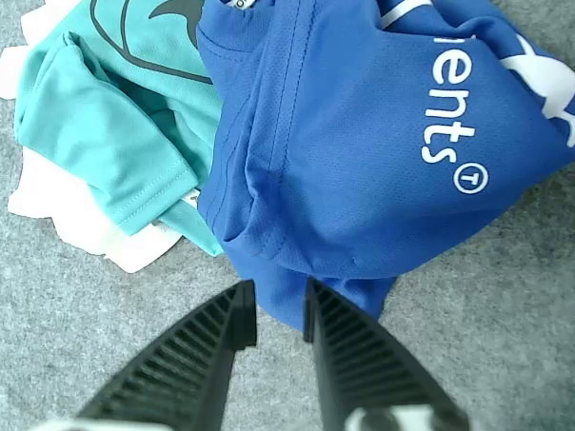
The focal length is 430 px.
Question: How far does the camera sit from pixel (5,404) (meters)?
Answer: 0.322 m

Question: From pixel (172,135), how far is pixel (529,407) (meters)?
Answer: 0.235 m

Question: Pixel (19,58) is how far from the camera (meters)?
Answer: 0.256 m

